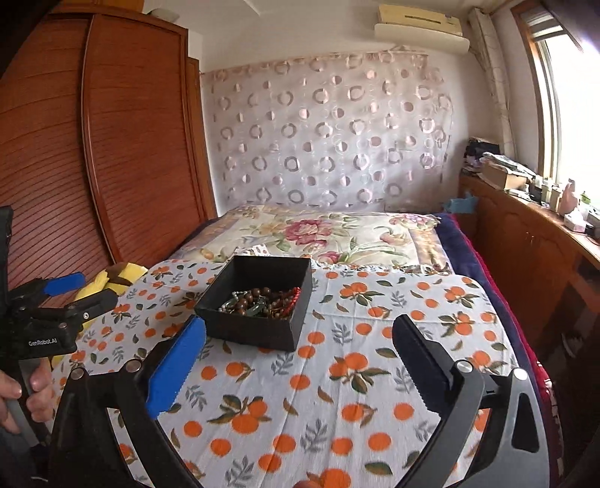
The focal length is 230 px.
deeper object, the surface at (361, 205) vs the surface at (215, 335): the surface at (361, 205)
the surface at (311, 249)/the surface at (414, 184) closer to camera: the surface at (311, 249)
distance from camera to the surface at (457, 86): 129 centimetres
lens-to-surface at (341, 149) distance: 188 centimetres
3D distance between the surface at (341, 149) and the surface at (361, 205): 56 centimetres
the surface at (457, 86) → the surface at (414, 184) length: 110 centimetres
